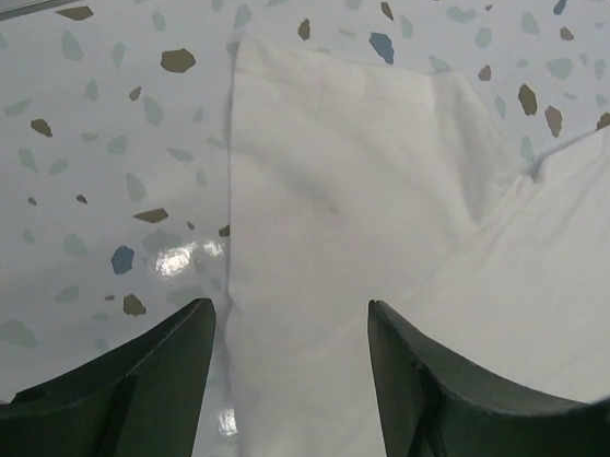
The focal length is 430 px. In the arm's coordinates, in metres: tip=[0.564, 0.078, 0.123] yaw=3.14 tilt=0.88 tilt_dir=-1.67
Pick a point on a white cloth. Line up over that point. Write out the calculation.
White cloth: at (377, 187)
Where the gripper would land: (275, 283)
Offset right in the image ≈ 0.063 m
Offset up in the image ≈ 0.059 m
Image right, in the arm's axes = (cos(yaw), sin(yaw)) = (cos(3.14), sin(3.14)) = (-1.000, 0.002)
Image up, in the arm's axes = (-sin(yaw), cos(yaw)) = (-0.002, -1.000)
Move = offset right × image right + offset up × image up = 0.063 × (-1.000, 0.002) + 0.059 × (-0.002, -1.000) = (-0.063, -0.059) m
New position = tip + move = (0.564, 0.078) + (-0.063, -0.059) = (0.501, 0.019) m
Distance to move = √((-0.063)² + (-0.059)²) = 0.086 m
Lined up already (within 0.02 m)? 0.086 ≥ 0.02, so no
